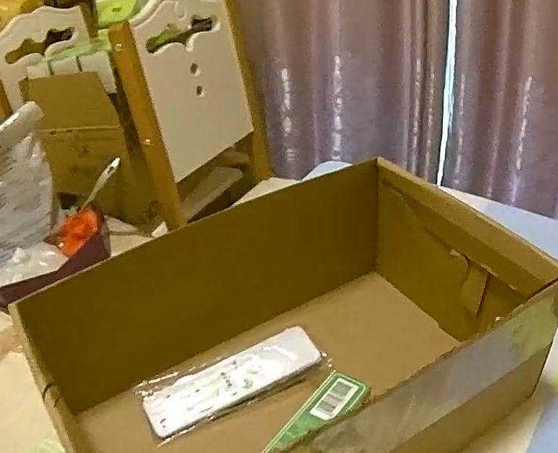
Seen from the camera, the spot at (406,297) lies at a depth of 52.8 centimeters.
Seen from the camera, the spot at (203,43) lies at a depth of 121.4 centimeters.
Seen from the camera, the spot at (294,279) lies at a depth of 50.7 centimeters.
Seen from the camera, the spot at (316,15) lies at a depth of 155.7 centimeters.
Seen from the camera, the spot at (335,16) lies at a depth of 153.0 centimeters.
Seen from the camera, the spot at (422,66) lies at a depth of 148.2 centimeters.
